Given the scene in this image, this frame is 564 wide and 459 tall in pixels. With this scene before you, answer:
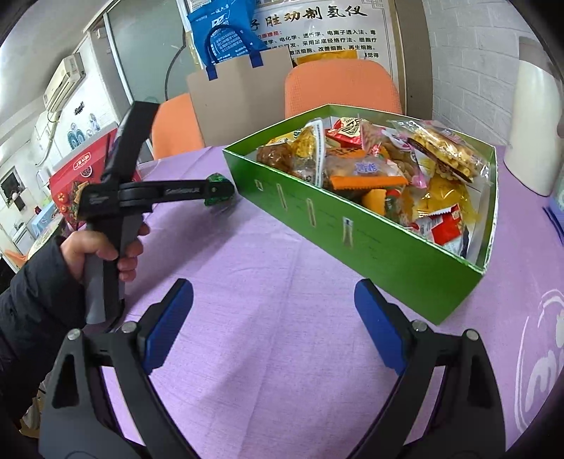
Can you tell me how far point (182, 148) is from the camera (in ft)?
2.98

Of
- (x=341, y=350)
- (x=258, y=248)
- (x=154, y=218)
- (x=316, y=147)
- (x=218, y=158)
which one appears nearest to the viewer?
(x=341, y=350)

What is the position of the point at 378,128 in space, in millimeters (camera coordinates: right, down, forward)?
(108, -95, 187)

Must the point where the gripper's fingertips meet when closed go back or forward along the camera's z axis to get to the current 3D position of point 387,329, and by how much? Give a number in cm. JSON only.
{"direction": "back", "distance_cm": 5.8}

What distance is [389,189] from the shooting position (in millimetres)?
143

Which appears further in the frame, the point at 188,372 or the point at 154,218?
the point at 154,218

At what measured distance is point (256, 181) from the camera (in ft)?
0.72

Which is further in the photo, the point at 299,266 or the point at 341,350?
the point at 299,266

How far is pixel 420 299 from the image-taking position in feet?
0.37

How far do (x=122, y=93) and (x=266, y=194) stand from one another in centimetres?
159.0

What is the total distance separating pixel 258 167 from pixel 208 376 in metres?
0.18

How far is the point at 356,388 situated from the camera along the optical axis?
98 mm

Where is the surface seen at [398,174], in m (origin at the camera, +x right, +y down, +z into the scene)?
(0.103, -0.039, 0.152)

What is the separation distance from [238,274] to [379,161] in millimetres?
155

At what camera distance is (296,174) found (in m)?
0.18

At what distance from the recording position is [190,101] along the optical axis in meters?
0.73

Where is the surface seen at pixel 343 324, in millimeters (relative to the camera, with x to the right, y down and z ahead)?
(50, 72, 135)

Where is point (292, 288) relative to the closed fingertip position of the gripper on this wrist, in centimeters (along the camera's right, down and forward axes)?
(1.5, 1.7, 3.9)

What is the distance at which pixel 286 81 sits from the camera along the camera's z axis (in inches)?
22.27

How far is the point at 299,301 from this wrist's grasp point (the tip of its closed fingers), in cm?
4.2

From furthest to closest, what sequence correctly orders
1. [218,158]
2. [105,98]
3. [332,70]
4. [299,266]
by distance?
[105,98] > [332,70] > [218,158] > [299,266]

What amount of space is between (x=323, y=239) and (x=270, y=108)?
2.215 ft

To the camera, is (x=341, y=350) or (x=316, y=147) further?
(x=316, y=147)

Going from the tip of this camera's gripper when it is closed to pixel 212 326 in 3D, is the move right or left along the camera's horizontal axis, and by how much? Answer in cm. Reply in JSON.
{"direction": "left", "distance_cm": 4.9}

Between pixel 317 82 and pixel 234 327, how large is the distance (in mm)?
642

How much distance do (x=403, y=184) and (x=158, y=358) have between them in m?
0.19

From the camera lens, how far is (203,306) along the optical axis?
6.77 inches
